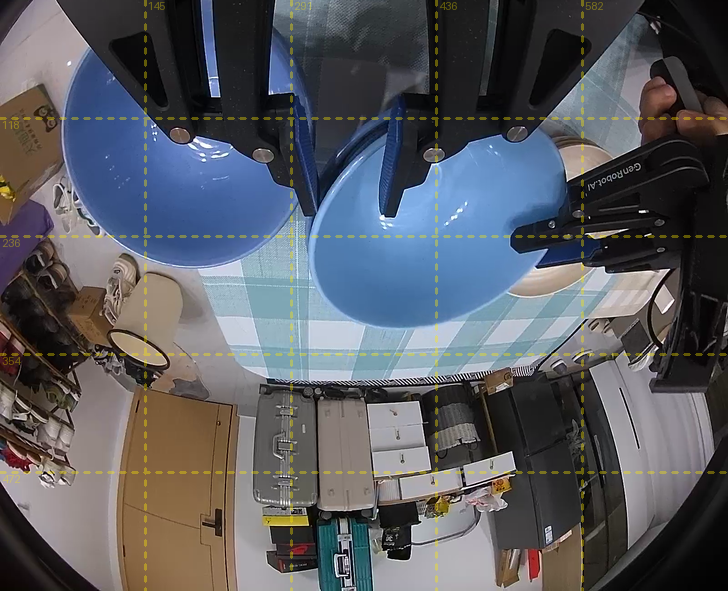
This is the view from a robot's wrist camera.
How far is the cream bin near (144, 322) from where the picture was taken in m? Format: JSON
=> {"answer_m": 0.82}
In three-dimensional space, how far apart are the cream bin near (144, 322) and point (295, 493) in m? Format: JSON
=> {"answer_m": 1.30}
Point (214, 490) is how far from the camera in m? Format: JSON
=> {"answer_m": 1.55}
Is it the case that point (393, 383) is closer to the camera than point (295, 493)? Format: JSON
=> {"answer": false}
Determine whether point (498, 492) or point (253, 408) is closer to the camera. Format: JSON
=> {"answer": "point (498, 492)"}
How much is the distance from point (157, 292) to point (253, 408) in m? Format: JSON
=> {"answer_m": 1.58}
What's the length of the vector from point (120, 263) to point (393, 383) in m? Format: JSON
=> {"answer_m": 1.78}
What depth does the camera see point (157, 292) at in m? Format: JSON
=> {"answer_m": 0.94}
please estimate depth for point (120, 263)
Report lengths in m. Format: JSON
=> {"answer_m": 0.86}
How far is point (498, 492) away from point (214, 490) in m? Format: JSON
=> {"answer_m": 2.21}
